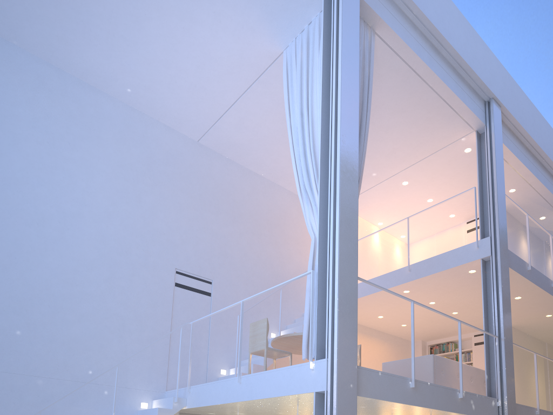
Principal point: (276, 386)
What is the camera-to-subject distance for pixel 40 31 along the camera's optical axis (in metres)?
3.06

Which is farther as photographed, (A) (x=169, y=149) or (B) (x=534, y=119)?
(B) (x=534, y=119)

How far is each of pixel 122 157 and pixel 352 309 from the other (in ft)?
8.38

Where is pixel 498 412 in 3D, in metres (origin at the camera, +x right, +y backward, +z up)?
(1.69, -3.38, -0.20)

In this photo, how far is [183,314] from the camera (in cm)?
382

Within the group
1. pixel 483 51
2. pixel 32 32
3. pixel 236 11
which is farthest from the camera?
pixel 483 51

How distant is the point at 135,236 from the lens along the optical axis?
3.61 m

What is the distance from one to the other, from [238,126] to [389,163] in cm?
148

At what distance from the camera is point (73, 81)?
341 centimetres

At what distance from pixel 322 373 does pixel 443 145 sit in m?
3.04

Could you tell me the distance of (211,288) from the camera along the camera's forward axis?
4030mm

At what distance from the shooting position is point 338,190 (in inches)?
91.7

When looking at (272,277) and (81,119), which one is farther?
(272,277)

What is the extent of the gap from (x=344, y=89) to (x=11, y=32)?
245cm

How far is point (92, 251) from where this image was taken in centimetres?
337

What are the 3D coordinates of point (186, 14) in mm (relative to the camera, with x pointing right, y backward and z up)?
(-589, -2910, 2435)

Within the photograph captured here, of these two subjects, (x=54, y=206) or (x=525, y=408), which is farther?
(x=525, y=408)

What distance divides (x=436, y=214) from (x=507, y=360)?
8.18 ft

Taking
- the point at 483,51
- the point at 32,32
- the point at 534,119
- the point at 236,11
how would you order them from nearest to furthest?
the point at 236,11, the point at 32,32, the point at 483,51, the point at 534,119

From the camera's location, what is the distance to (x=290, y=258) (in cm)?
470

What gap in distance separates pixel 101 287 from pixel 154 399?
948mm

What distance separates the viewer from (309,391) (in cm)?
231

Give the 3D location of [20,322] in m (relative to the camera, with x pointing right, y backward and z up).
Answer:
(-1.74, -3.02, 0.43)
